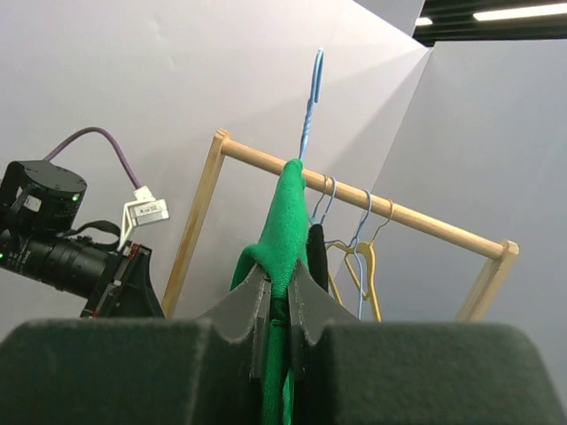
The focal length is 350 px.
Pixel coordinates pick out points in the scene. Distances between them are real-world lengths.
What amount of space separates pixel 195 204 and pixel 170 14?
0.369m

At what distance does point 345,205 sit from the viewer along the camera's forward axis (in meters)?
1.000

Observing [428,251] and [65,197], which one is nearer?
[65,197]

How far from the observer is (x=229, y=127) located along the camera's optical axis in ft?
2.555

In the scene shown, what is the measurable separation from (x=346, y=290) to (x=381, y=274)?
14.0 cm

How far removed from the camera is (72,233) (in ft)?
1.241

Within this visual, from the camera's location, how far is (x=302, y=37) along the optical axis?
0.773 metres

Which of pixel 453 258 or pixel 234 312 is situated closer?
pixel 234 312

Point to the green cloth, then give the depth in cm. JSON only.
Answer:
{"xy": [288, 230], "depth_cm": 13.5}

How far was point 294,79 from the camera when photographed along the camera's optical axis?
799 mm

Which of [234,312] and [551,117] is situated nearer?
[234,312]

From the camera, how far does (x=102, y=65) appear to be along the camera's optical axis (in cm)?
64.1

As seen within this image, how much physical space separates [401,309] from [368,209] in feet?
1.348

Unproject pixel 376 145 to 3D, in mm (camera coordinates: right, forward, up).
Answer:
(256, 966, 197)

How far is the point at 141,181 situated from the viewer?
2.426ft

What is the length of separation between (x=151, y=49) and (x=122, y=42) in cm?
5.0

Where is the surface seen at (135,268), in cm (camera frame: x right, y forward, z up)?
(-15.3, 35.6, -5.4)

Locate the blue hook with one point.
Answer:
(312, 98)

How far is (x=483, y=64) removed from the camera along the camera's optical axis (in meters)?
0.786
